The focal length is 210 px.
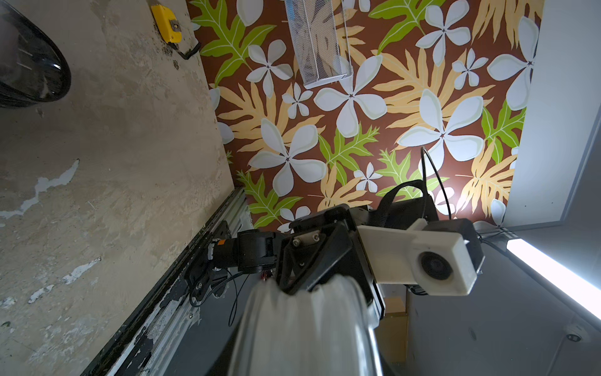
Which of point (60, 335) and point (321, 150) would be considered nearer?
point (60, 335)

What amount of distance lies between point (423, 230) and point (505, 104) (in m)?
0.769

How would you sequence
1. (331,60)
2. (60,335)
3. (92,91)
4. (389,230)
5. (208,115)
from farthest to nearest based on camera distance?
1. (331,60)
2. (208,115)
3. (92,91)
4. (60,335)
5. (389,230)

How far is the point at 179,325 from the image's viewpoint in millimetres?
374

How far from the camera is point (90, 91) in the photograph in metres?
0.272

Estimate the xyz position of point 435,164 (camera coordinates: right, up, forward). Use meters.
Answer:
(0.460, 0.069, 0.708)

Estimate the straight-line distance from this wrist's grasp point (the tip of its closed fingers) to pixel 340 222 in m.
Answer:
0.090

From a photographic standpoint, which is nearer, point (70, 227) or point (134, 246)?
point (70, 227)

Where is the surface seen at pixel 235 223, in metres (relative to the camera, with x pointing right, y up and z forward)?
(-0.194, -0.108, 0.652)

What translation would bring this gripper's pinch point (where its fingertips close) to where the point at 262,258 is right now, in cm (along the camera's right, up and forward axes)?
(-7.9, -9.9, 36.6)

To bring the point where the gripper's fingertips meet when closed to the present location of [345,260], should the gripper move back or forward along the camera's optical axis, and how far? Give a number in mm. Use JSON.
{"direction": "forward", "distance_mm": 84}

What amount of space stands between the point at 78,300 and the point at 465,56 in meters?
0.939

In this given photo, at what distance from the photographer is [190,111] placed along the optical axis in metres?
0.499

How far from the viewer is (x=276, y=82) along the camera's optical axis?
25.82 inches

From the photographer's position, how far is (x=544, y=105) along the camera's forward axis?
0.642 meters

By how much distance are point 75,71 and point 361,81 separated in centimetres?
62.2

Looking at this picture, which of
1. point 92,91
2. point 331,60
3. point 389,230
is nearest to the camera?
point 389,230

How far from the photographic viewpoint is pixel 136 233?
31.5cm

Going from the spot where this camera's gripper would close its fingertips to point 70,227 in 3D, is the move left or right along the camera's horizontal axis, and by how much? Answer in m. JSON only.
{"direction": "left", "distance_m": 0.254}

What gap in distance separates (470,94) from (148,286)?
91.0cm

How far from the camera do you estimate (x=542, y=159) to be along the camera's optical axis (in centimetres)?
69.5

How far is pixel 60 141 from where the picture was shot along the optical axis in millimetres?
234

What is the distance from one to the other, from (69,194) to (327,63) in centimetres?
62.3

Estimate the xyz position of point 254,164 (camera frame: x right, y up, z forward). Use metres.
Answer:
(-0.157, 0.071, 0.747)

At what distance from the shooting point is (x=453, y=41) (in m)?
0.594

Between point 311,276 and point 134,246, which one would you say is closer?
point 311,276

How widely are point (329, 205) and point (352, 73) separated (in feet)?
1.348
